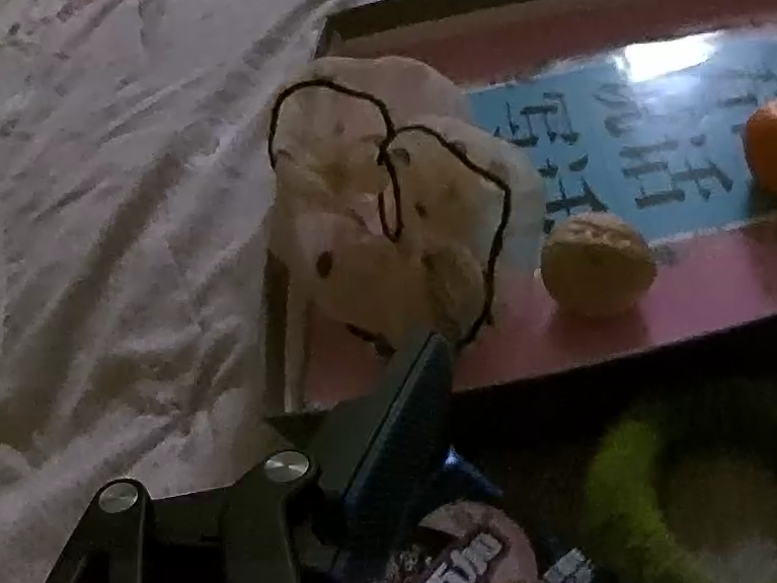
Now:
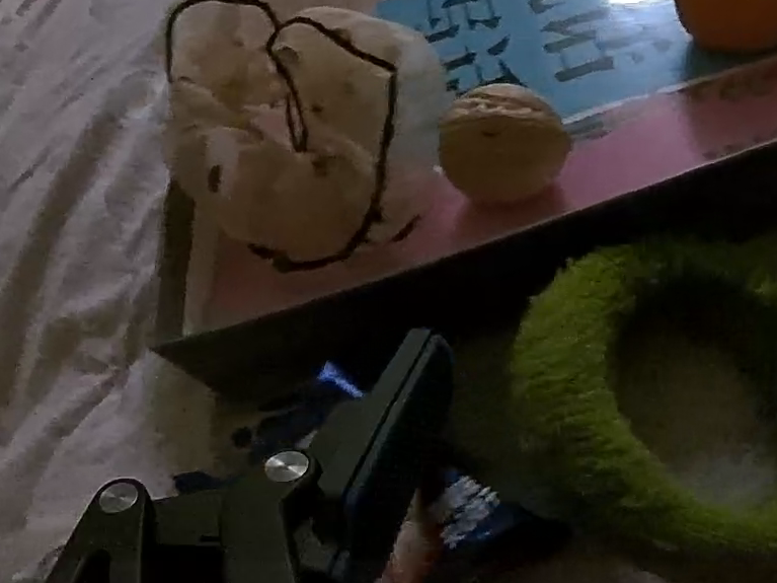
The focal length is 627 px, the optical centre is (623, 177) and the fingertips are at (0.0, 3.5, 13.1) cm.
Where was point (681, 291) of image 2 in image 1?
[744, 422]
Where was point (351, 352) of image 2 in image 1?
[473, 445]
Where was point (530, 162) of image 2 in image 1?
[622, 287]
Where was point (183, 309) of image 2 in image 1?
[284, 382]
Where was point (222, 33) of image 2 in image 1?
[329, 120]
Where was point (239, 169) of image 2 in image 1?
[348, 258]
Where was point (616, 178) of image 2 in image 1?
[690, 309]
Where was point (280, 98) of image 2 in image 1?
[380, 190]
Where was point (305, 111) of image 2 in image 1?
[405, 206]
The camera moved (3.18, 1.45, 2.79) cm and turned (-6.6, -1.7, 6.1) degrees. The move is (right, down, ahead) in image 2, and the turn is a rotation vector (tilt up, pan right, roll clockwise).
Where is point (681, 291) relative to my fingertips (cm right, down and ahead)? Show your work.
Match in image 1: (744, 422)
Lens distortion: too large to triangulate
Depth ≈ 13.7 cm
Right of the camera = (x - centre x) × depth / focal length = (681 - 623) × 13.7 / 627 = 1.3 cm
Down from the camera = (y - centre y) × depth / focal length = (291 - 177) × 13.7 / 627 = 2.5 cm
From the fingertips = (right, down, depth) - fingertips = (1.3, 2.5, 13.7) - (0.0, 3.5, 13.1) = (1.3, -1.0, 0.6) cm
Between the fingers? maybe
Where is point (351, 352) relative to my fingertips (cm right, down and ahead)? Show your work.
Match in image 1: (473, 445)
Lens distortion: too large to triangulate
Depth ≈ 13.9 cm
Right of the camera ≈ -6.7 cm
Down from the camera ≈ 4.3 cm
From the fingertips = (right, down, depth) - fingertips = (-6.7, 4.3, 13.9) - (0.0, 3.5, 13.1) = (-6.7, 0.8, 0.8) cm
Between the fingers? no
